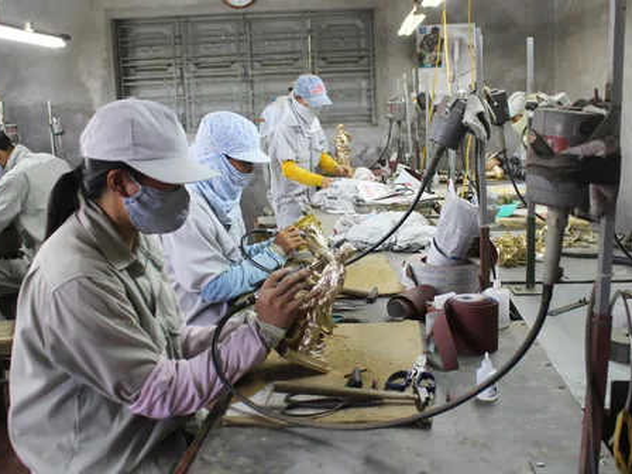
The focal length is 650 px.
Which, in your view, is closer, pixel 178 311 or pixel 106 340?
pixel 106 340

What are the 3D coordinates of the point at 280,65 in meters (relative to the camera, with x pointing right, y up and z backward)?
(-0.48, 2.31, -8.75)

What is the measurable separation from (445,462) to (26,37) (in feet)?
21.3

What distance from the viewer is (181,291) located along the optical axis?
2562mm

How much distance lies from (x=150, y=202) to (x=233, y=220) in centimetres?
123

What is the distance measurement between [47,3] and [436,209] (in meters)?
6.76

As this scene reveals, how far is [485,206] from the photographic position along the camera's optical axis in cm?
216

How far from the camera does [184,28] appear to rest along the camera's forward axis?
870 cm

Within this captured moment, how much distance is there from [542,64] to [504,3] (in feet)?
2.98

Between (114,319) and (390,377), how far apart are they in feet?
2.37

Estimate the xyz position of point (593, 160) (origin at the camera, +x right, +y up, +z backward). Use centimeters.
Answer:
(45, 13, -106)

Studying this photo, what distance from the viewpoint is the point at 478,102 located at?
1.93m

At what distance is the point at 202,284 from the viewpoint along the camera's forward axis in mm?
2447

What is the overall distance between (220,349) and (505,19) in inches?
305

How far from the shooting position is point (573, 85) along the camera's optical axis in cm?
746

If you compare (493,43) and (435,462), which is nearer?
(435,462)

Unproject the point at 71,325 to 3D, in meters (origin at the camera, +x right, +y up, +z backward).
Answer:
(-0.51, -0.19, -1.37)

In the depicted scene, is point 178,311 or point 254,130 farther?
point 254,130

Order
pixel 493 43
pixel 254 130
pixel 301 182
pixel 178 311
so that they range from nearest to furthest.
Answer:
pixel 178 311, pixel 254 130, pixel 301 182, pixel 493 43

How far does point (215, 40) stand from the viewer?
8742 mm

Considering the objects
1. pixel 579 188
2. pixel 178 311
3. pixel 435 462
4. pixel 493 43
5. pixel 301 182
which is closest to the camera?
pixel 579 188

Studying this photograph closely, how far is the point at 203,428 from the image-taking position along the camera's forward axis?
153cm

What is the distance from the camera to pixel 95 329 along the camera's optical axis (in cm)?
137
